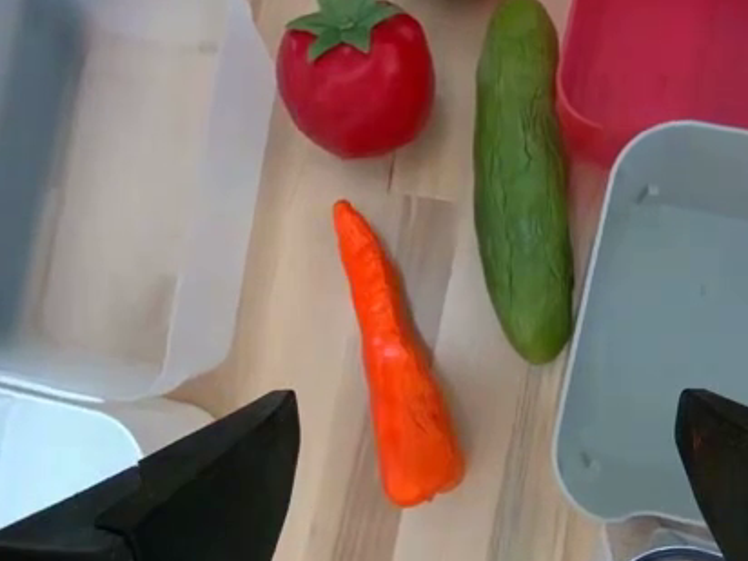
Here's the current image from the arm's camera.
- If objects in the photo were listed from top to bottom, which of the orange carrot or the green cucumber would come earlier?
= the green cucumber
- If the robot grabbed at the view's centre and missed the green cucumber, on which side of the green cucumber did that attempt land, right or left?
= left
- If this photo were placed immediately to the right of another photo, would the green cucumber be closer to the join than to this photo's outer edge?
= no
